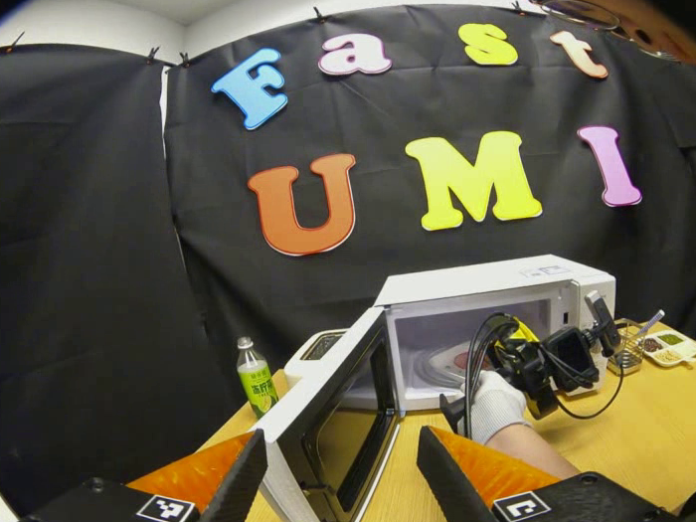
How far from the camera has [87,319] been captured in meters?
0.583

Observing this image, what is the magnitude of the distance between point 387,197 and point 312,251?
0.253 m

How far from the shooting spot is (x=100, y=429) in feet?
1.703

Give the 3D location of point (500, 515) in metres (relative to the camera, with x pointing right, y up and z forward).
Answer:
(0.043, -0.078, 0.052)

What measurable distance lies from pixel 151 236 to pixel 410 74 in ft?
3.002

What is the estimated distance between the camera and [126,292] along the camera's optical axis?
0.689m

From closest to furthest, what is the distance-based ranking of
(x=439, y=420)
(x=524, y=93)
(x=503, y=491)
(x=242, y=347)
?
(x=503, y=491) < (x=439, y=420) < (x=242, y=347) < (x=524, y=93)

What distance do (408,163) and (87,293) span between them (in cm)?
91.2

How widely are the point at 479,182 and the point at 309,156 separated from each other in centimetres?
46.3

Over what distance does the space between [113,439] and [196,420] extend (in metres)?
0.280

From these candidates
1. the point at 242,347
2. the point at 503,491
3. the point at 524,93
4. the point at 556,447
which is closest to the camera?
the point at 503,491

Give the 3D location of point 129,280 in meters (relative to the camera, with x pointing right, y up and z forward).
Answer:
(-0.581, -0.043, 0.703)

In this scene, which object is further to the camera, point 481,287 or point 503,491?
point 481,287

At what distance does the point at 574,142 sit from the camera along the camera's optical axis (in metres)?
0.691

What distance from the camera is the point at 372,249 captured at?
82.0cm

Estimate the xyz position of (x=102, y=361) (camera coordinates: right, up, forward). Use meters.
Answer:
(-0.625, -0.266, 0.590)

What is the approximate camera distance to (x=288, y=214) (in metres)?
0.847

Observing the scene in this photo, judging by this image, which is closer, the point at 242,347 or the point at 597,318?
the point at 597,318

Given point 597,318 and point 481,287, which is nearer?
point 597,318

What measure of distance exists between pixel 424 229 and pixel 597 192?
0.536 m

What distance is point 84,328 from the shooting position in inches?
22.47

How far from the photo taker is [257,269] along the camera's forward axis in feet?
2.811

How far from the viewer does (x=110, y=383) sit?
0.590 metres
